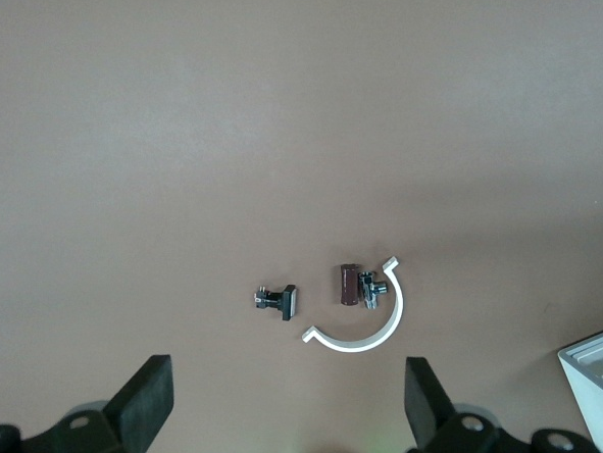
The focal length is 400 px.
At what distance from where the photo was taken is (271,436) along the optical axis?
0.696 meters

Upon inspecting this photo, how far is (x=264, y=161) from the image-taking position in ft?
1.999

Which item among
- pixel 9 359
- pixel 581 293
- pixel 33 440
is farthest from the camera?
pixel 9 359

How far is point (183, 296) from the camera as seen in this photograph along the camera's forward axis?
65.5 cm

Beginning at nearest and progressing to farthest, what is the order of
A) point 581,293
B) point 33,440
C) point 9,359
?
point 33,440 < point 581,293 < point 9,359

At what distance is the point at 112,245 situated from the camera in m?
0.644

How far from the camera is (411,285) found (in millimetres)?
635

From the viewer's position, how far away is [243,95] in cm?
59.2

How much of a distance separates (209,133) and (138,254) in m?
0.228

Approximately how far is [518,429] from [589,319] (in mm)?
227

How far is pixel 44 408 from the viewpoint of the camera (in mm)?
703

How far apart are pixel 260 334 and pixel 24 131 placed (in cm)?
48.5

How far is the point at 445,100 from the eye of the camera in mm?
582

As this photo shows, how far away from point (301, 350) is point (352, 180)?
0.972 feet

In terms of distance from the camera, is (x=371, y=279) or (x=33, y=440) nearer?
(x=33, y=440)

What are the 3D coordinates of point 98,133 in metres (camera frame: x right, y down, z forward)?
(-0.310, -0.142, 0.611)

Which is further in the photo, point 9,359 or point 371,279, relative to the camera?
point 9,359

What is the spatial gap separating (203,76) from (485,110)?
16.63 inches

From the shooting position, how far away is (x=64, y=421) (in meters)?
0.111

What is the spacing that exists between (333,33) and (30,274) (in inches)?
24.27

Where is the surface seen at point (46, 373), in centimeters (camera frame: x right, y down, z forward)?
(-44.2, 25.6, 69.1)

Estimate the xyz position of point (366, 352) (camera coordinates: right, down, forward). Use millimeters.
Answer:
(110, 212, 660)

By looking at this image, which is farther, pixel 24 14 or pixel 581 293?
pixel 581 293
